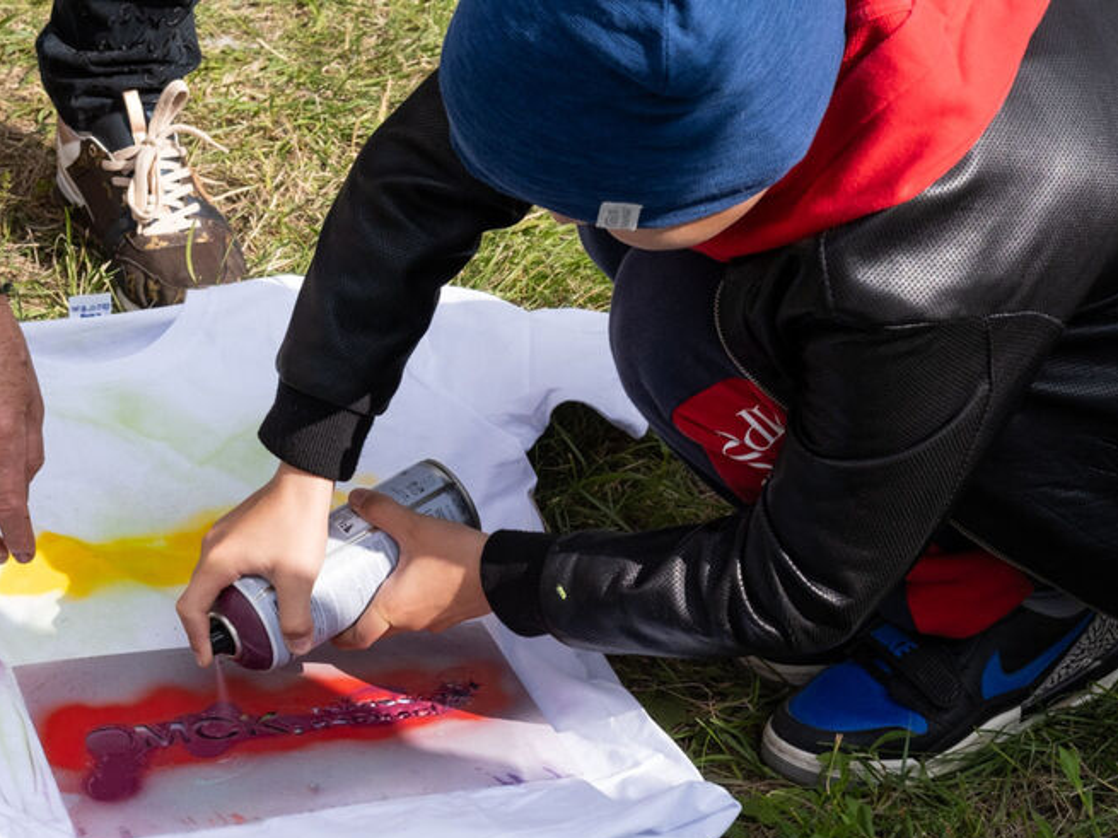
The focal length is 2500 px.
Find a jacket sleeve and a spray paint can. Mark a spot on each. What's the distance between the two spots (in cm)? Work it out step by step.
Jacket sleeve: at (804, 514), depth ≈ 130.6 cm
Spray paint can: at (340, 572), depth ≈ 142.5 cm
Offset in the image plane ≈ 24.7 cm
Depth offset = 142.5 - 130.6 = 11.9 cm
Distance = √(offset in the image plane² + depth offset²) = √(24.7² + 11.9²) = 27.4 cm
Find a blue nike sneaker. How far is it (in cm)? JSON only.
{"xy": [943, 693], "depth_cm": 147.7}
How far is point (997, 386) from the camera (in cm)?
126.4
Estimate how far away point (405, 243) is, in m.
1.415
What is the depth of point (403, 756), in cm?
144.3
